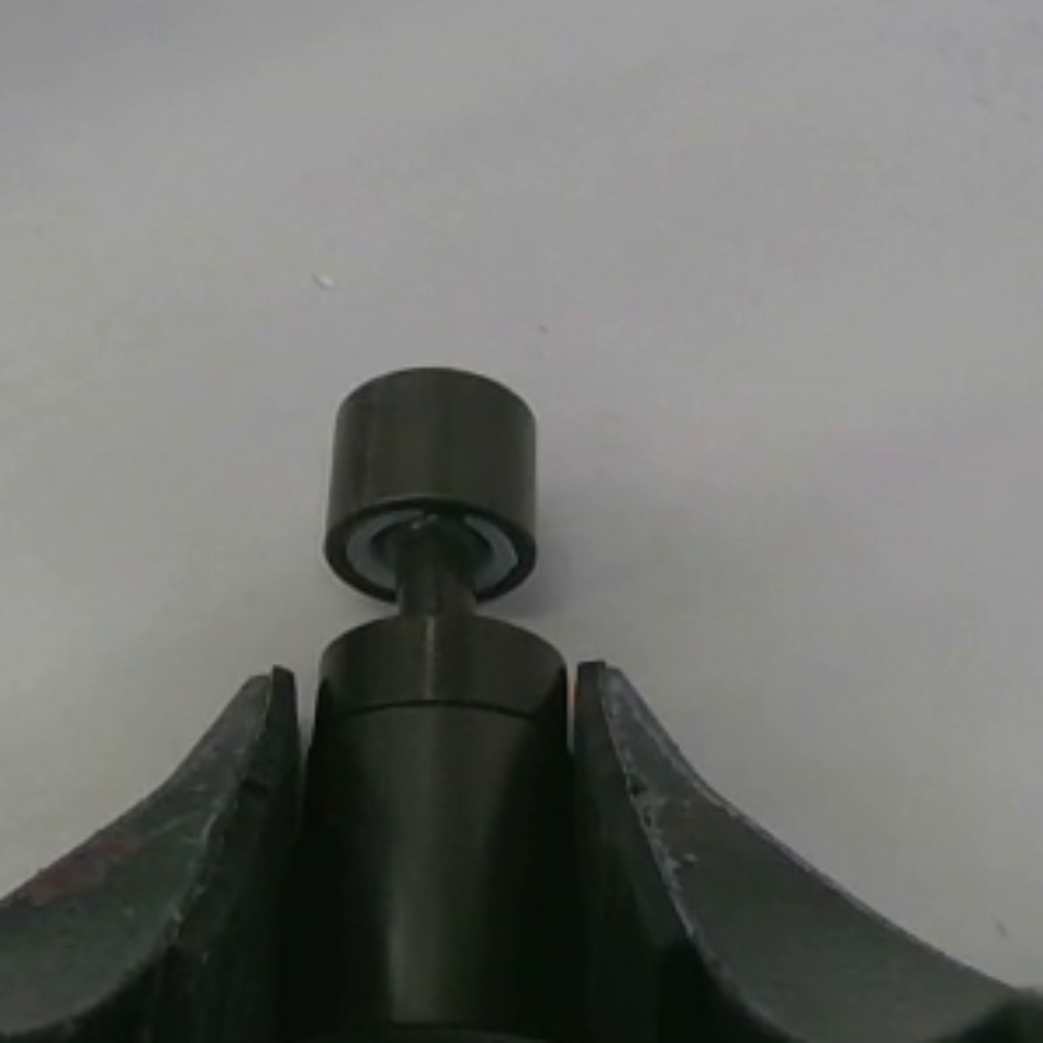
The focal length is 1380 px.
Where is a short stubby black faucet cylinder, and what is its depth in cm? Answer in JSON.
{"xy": [432, 908], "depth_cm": 8.6}
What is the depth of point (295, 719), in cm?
13.5
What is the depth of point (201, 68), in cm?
21.0
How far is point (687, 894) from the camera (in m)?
0.089
